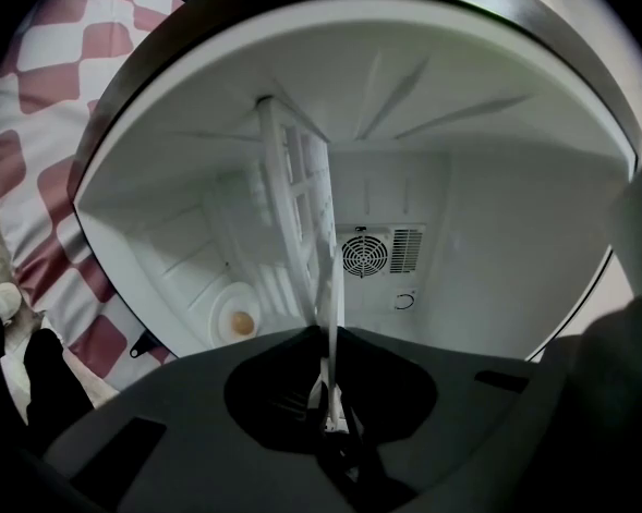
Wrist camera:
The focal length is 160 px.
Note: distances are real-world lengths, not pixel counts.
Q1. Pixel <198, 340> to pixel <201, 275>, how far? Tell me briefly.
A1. The distance of pixel <198, 340> from pixel <201, 275> is about 4.1 inches.

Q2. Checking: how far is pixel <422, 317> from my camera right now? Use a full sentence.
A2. In this image, the depth of pixel <422, 317> is roughly 11.3 inches.

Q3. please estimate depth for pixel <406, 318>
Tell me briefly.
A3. The distance between the lens and pixel <406, 318> is 12.7 inches.

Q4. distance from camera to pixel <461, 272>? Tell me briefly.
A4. Along the camera's viewing axis, pixel <461, 272> is 7.2 inches out.

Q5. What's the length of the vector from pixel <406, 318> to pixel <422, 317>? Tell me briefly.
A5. Pixel <406, 318> and pixel <422, 317> are 1.6 inches apart.

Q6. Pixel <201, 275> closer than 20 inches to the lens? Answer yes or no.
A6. Yes

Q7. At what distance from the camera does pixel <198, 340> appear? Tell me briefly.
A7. The depth of pixel <198, 340> is 8.4 inches.

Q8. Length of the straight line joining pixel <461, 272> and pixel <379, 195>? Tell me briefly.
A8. Pixel <461, 272> and pixel <379, 195> sit about 6.2 inches from each other.

